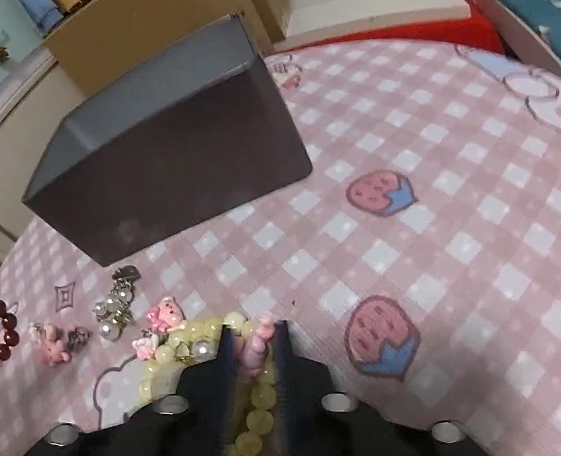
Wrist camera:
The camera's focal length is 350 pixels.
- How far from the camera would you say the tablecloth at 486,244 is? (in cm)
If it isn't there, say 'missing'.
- 12.2 centimetres
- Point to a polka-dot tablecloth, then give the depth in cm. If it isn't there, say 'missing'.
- missing
